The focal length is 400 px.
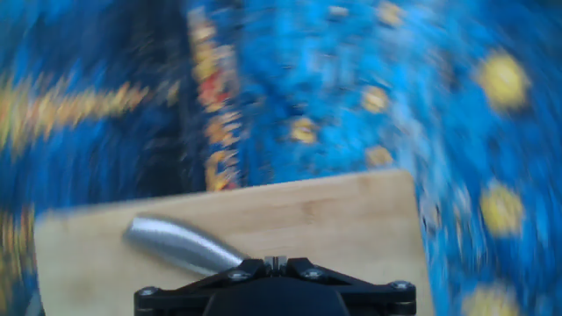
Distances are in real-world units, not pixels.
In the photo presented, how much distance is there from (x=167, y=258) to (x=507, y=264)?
0.304m

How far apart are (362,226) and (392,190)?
0.133 feet

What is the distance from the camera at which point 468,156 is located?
0.362 metres

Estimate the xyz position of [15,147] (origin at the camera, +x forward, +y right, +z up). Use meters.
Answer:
(0.358, -0.241, 0.006)

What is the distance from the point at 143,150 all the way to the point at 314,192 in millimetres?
159

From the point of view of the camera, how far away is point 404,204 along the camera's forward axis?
350 millimetres

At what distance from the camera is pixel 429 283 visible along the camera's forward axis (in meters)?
0.362

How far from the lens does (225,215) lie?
13.71 inches

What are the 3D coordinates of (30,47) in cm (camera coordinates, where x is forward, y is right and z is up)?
(35.9, -22.9, 9.6)

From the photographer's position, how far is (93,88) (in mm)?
360

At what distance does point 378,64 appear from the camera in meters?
0.361

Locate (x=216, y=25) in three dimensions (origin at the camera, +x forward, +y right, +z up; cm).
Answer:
(35.9, -6.1, 11.6)

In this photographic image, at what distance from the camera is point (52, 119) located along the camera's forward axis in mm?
359

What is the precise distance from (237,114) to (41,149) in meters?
0.179

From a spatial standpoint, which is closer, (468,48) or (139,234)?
(139,234)

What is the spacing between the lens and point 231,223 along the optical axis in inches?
13.70

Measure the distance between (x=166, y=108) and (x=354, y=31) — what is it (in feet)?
0.604

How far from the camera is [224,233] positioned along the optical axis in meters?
0.348

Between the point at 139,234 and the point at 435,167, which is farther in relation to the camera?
the point at 435,167

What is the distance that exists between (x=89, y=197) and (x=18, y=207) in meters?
0.064

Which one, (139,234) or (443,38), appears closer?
(139,234)
